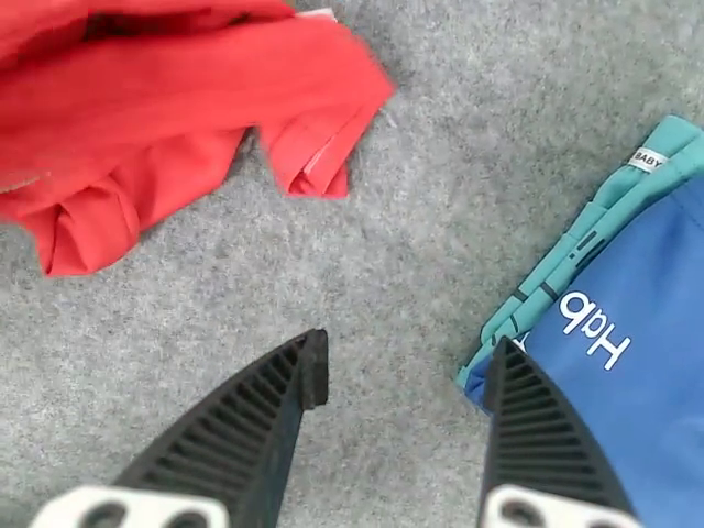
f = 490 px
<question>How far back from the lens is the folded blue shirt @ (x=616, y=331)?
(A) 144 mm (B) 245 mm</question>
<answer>B</answer>
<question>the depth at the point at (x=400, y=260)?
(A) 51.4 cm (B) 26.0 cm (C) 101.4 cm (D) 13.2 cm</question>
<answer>B</answer>
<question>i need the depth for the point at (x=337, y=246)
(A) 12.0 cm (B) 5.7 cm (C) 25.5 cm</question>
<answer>C</answer>
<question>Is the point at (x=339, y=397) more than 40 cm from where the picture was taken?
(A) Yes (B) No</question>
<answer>B</answer>
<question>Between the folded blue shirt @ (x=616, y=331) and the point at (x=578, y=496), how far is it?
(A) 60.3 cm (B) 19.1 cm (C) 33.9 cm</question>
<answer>B</answer>
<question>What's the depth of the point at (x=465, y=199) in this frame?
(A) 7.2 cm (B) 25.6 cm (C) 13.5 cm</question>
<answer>B</answer>
